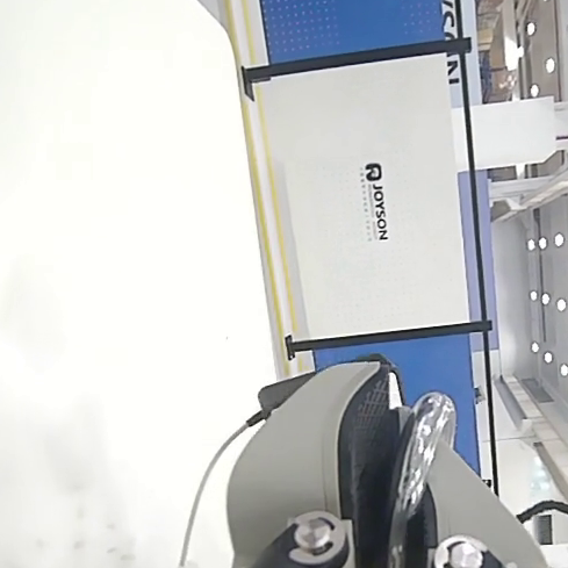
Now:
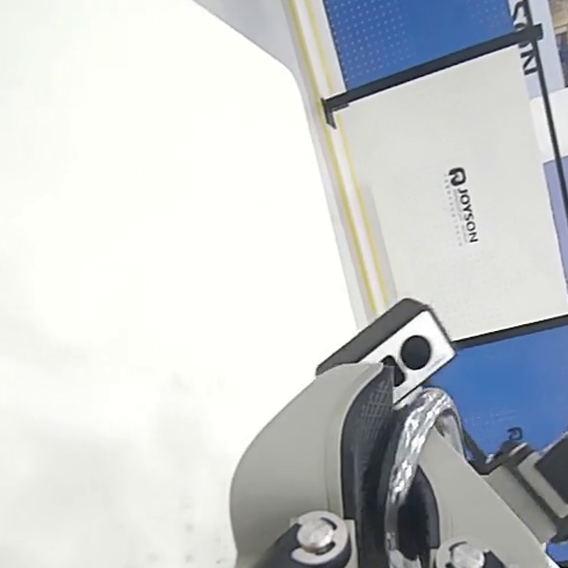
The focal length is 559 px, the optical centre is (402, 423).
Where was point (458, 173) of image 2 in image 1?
[374, 169]
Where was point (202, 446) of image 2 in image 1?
[102, 422]
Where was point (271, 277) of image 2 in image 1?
[188, 247]
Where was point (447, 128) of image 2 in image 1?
[368, 122]
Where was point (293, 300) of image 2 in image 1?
[208, 275]
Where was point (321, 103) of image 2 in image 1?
[241, 72]
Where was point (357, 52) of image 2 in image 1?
[284, 27]
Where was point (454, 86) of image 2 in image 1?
[379, 82]
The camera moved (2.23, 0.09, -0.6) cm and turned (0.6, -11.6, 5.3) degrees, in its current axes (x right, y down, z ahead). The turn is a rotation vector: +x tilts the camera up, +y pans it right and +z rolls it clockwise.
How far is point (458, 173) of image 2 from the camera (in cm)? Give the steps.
In image 1: (374, 169)
Lens distortion: small
With the camera's turn undone = (374, 169) rotated by (-0.6, 11.6, -5.3) degrees = (464, 173)
Parallax in x = 464 − 458 = 6 px, too small to triangulate
Depth by eye ≈ 268.1 cm
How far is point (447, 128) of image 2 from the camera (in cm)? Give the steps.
In image 1: (368, 122)
Lens distortion: small
With the camera's turn undone = (368, 122) rotated by (-0.6, 11.6, -5.3) degrees = (454, 128)
Parallax in x = 454 − 447 = 7 px, too small to triangulate
Depth by eye ≈ 263.0 cm
